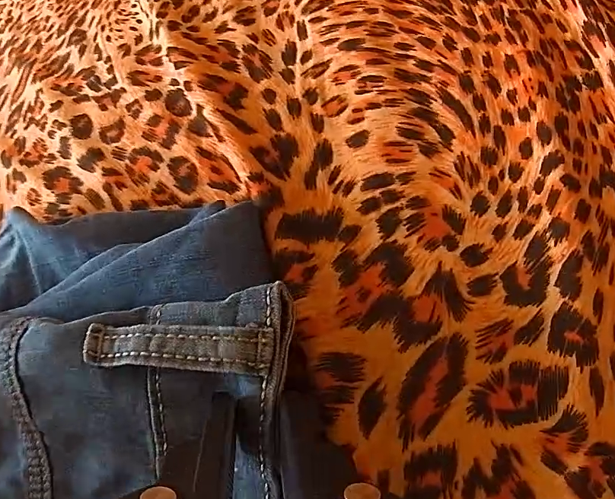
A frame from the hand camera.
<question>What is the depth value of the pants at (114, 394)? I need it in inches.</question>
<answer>5.0</answer>
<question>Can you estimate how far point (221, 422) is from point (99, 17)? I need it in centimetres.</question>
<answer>26.7</answer>
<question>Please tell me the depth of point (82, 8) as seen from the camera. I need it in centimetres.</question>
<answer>26.7</answer>
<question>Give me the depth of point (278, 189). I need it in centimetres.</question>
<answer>17.8</answer>
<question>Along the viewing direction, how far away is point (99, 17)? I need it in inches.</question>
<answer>10.0</answer>
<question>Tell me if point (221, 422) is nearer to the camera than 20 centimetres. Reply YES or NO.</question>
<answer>YES</answer>
